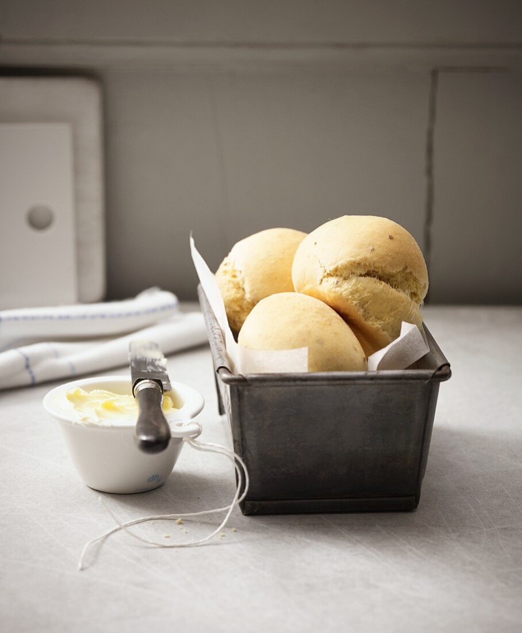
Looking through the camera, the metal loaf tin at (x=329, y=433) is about 0.56m away.
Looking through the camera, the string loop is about 0.58m away.
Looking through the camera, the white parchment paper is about 0.55m away.
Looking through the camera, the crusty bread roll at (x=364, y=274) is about 0.59m away.
